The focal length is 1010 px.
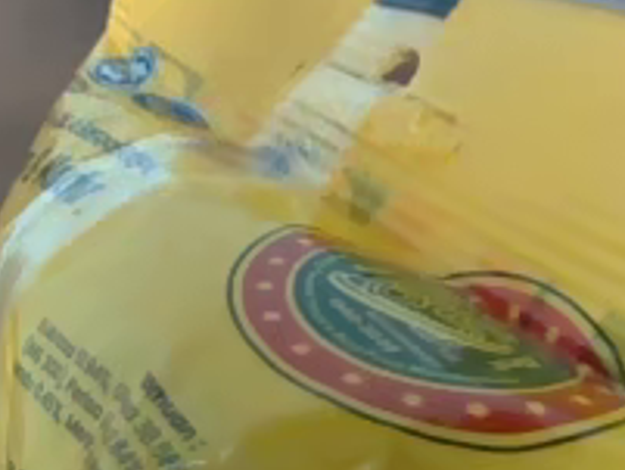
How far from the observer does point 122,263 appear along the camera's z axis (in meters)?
0.120

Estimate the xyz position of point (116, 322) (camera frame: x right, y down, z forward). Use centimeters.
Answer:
(-2.2, 1.0, 11.4)

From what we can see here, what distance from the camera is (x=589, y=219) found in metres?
0.125

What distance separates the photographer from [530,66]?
0.130 metres

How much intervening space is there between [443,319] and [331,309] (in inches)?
0.52

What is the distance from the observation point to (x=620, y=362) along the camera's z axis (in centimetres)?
12.1

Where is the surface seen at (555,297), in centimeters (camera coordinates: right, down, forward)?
(2.7, 0.7, 12.4)

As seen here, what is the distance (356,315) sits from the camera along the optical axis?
0.115 m

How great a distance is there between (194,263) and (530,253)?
0.039 m

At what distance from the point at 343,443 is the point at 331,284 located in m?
0.020

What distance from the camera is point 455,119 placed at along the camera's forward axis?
131 millimetres

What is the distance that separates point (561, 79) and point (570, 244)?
0.064 ft

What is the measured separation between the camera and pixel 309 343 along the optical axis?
11.1cm

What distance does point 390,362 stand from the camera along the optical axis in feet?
0.365

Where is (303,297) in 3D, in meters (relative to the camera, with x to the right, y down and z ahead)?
(-0.001, 0.007, 0.115)

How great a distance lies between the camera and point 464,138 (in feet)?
0.428
